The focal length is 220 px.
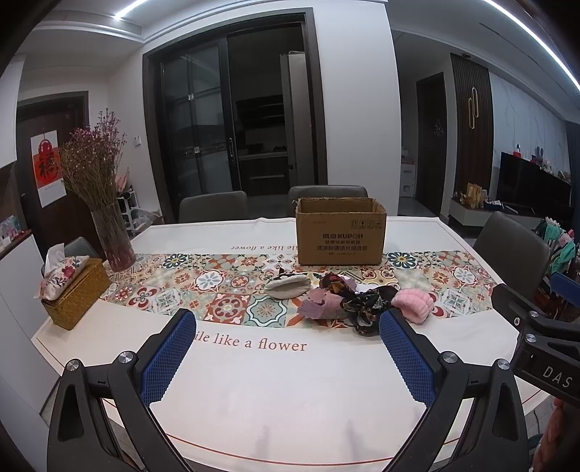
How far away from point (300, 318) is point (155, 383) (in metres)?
0.404

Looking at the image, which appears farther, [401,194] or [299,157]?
[401,194]

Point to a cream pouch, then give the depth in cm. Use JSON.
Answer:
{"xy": [288, 287], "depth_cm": 51.2}

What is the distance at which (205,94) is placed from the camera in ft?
4.907

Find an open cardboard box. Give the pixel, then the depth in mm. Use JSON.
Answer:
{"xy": [341, 230], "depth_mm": 555}

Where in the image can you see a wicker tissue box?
[76,291]

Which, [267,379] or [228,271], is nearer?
[267,379]

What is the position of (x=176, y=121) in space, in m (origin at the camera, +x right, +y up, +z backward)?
(-1.018, 1.148, -1.629)

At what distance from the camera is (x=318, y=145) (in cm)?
154.4

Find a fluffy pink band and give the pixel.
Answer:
[415, 305]

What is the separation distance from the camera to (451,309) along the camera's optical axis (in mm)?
401

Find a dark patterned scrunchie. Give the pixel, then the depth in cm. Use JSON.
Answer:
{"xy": [366, 309], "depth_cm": 38.6}

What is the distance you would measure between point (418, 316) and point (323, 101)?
61.55 inches

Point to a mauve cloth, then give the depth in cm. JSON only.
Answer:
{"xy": [321, 308], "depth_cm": 41.9}

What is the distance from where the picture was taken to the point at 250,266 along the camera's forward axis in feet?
2.118

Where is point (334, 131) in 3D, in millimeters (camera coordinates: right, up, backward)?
(348, 854, -1478)

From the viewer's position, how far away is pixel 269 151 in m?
3.499

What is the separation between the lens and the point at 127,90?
1343 mm

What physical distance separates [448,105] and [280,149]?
9.258 feet

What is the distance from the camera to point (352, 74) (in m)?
1.230

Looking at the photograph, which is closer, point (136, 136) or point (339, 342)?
point (339, 342)

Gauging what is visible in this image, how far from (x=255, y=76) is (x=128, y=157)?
8.472 feet

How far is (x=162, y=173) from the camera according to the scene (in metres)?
1.837
